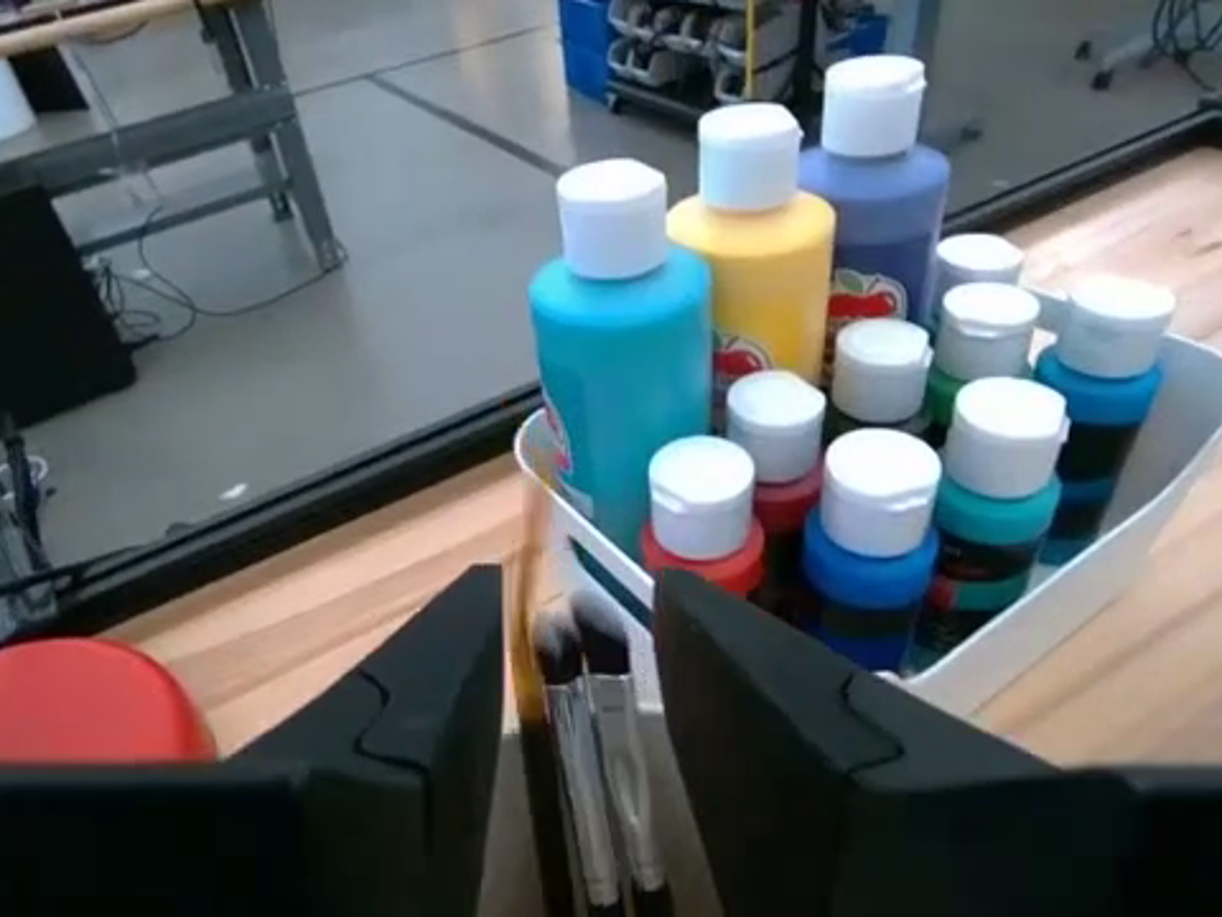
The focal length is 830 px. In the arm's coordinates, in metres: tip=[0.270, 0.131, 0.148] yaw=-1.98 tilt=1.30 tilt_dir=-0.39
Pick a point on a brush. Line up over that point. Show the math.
Brush: pixel (622, 778)
Spot straight below the gripper: (595, 792)
Gap right in the image ≈ 0.005 m
Gap up in the image ≈ 0.003 m
Image right, in the arm's axes = (cos(yaw), sin(yaw)) = (cos(-1.98), sin(-1.98)) = (-0.398, -0.917)
Image up, in the arm's axes = (-sin(yaw), cos(yaw)) = (0.917, -0.398)
Move = gap right · image right + gap up · image up = 0.005 · (-0.398, -0.917) + 0.003 · (0.917, -0.398) = (0.001, -0.006) m
Goal = tip + move = (0.270, 0.131) + (0.001, -0.006) = (0.271, 0.125) m
Length of the move = √(0.001² + (-0.006)²) = 0.006 m
Lined up already (within 0.02 m)? 0.006 < 0.02, so yes
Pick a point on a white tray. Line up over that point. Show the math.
White tray: pixel (1205, 393)
Spot straight below the gripper: (595, 792)
Gap right in the image ≈ 0.199 m
Gap up in the image ≈ 0.139 m
Image right, in the arm's axes = (cos(yaw), sin(yaw)) = (cos(-1.98), sin(-1.98)) = (-0.398, -0.917)
Image up, in the arm's axes = (-sin(yaw), cos(yaw)) = (0.917, -0.398)
Move = gap right · image right + gap up · image up = 0.199 · (-0.398, -0.917) + 0.139 · (0.917, -0.398) = (0.048, -0.238) m
Goal = tip + move = (0.270, 0.131) + (0.048, -0.238) = (0.318, -0.107) m
Length of the move = √(0.048² + (-0.238)²) = 0.243 m
Lined up already (within 0.02 m)? 0.243 ≥ 0.02, so no
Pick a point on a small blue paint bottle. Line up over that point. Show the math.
Small blue paint bottle: pixel (617, 294)
Spot straight below the gripper: (595, 792)
Gap right in the image ≈ 0.017 m
Gap up in the image ≈ 0.119 m
Image right, in the arm's axes = (cos(yaw), sin(yaw)) = (cos(-1.98), sin(-1.98)) = (-0.398, -0.917)
Image up, in the arm's axes = (-sin(yaw), cos(yaw)) = (0.917, -0.398)
Move = gap right · image right + gap up · image up = 0.017 · (-0.398, -0.917) + 0.119 · (0.917, -0.398) = (0.102, -0.063) m
Goal = tip + move = (0.270, 0.131) + (0.102, -0.063) = (0.372, 0.068) m
Length of the move = √(0.102² + (-0.063)²) = 0.120 m
Lined up already (within 0.02 m)? 0.120 ≥ 0.02, so no
